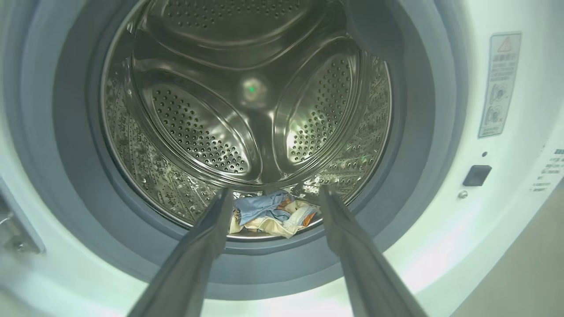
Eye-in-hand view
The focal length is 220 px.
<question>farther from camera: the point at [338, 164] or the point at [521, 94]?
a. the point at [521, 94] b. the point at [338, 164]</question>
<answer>b. the point at [338, 164]</answer>
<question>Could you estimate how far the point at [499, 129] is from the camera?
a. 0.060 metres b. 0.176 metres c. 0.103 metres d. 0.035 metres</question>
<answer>b. 0.176 metres</answer>
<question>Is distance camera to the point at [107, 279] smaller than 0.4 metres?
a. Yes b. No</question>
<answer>a. Yes</answer>
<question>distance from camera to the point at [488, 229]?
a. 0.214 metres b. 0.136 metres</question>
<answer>a. 0.214 metres</answer>
